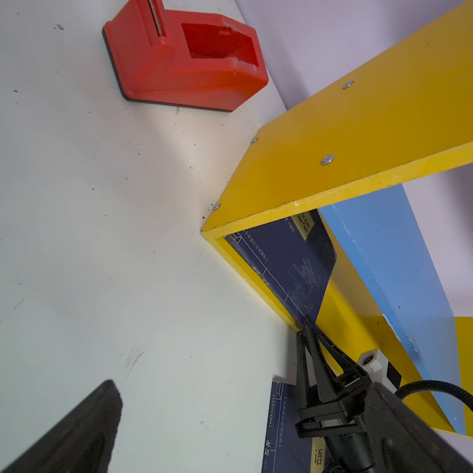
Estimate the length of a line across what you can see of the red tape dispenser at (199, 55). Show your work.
Physical size ≈ 15.9 cm
Endpoints: (107, 45), (263, 63)
Apparent size = √((263 - 107)² + (63 - 45)²) = 157 px
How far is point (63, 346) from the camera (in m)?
0.186
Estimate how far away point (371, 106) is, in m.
0.226
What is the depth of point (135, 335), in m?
0.221
